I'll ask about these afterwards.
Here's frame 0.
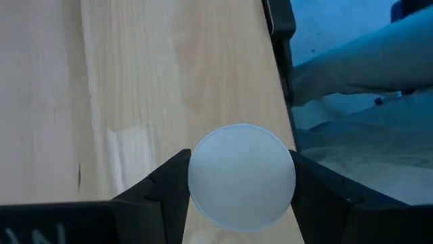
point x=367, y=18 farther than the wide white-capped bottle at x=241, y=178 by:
1086 mm.
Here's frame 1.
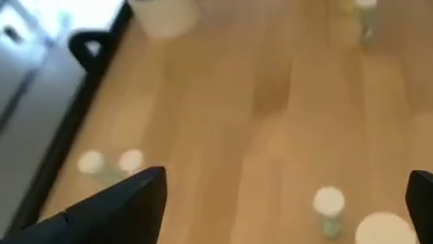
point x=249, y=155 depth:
437 mm.
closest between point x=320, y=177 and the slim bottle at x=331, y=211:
The slim bottle at x=331, y=211.
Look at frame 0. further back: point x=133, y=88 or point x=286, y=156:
Point x=133, y=88.
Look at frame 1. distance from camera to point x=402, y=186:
363 mm.
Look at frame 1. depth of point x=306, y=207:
381 mm.
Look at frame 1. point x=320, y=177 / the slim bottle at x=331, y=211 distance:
88 mm.
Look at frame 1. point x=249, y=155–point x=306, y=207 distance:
93 mm.
